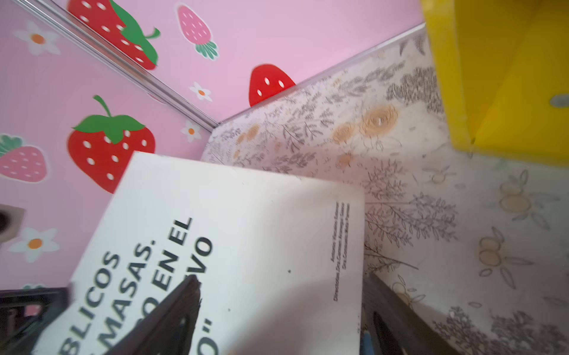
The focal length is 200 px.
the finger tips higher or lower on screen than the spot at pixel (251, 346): higher
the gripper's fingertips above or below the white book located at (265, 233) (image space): below
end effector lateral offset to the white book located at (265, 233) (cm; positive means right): -1
